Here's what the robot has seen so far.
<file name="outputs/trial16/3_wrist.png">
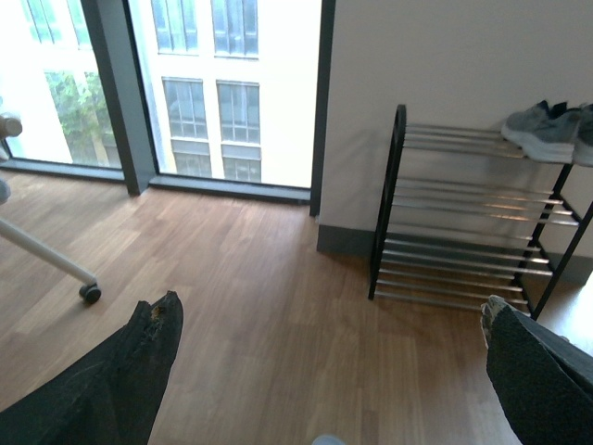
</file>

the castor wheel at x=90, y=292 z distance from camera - 1.02 meters.
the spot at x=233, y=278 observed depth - 1.10 meters.
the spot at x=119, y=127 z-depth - 1.42 meters.
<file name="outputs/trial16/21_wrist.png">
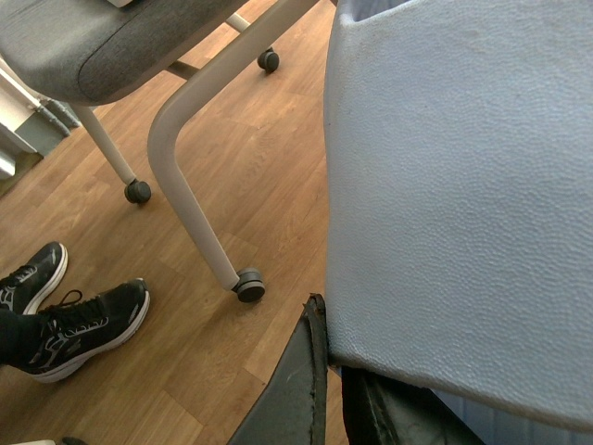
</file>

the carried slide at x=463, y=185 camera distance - 0.06 meters.
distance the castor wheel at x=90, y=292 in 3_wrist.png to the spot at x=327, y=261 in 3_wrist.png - 0.69 meters.
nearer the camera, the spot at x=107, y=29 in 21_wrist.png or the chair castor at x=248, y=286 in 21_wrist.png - The spot at x=107, y=29 in 21_wrist.png.
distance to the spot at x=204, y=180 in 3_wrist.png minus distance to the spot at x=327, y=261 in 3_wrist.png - 0.46 meters.
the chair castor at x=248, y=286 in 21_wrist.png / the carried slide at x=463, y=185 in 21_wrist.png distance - 0.61 meters.
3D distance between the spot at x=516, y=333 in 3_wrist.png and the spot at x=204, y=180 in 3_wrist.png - 1.62 meters.
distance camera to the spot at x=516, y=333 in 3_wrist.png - 0.08 meters.
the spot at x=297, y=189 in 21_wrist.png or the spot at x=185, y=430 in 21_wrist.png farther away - The spot at x=297, y=189 in 21_wrist.png.
